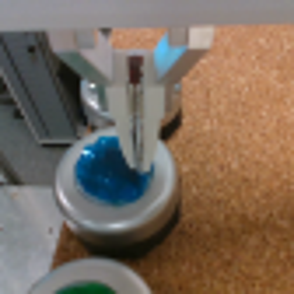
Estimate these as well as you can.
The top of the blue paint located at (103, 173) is 47 mm above the table.
